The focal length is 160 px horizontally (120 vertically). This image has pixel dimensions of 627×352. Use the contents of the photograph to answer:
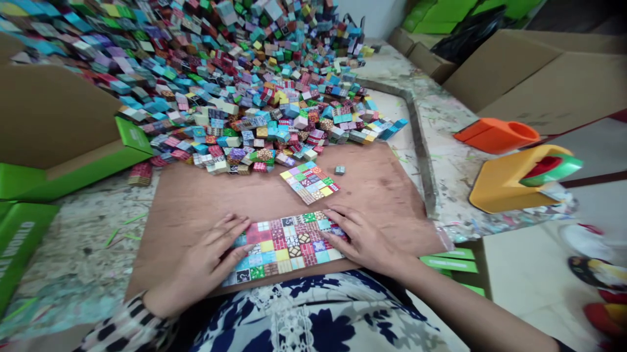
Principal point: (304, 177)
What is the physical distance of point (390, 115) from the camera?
485 mm

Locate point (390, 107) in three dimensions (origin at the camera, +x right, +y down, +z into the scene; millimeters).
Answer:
(279, -304, 507)

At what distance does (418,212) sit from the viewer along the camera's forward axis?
1.043 feet

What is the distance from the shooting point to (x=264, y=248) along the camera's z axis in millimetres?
248

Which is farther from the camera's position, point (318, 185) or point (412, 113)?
point (412, 113)

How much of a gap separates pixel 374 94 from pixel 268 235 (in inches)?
25.77

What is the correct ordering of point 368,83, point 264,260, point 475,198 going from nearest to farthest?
point 264,260
point 475,198
point 368,83

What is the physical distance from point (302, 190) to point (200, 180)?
0.211 m

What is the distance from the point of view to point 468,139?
0.425 metres

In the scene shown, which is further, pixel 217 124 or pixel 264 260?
pixel 217 124

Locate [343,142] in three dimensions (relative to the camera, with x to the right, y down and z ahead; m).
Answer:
(0.097, -0.118, 0.386)

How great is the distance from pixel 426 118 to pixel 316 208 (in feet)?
1.696

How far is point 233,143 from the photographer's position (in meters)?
0.317

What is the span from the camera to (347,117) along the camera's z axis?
0.345 metres

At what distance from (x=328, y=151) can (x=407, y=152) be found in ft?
0.697

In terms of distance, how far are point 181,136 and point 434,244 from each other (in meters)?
0.578

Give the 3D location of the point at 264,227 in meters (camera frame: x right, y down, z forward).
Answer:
(-0.068, 0.111, 0.264)

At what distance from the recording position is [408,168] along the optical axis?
1.248 feet

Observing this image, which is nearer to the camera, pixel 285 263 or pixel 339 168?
pixel 285 263

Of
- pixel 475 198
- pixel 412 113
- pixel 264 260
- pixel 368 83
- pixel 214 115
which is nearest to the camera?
pixel 264 260

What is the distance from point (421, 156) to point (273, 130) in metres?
0.358

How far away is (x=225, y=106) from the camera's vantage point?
298 millimetres

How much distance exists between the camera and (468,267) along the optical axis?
22.74 inches
